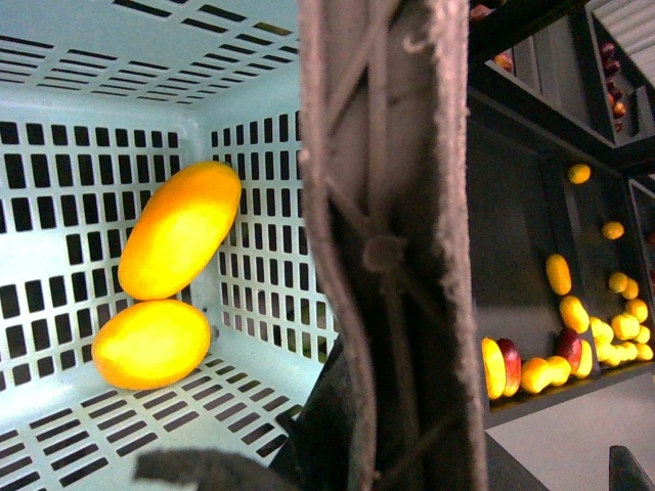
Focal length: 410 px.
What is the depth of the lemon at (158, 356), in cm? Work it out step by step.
Real span: about 6.2 cm
Edges: (133, 306), (172, 384)
Apparent span = sqrt((172 - 133)^2 + (384 - 306)^2) = 87 px
Depth = focal length * real span / apparent span = 410 * 6.2 / 87 = 29.2 cm
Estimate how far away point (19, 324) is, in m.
0.270
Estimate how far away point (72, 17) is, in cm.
17.1
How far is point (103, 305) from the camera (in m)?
0.297
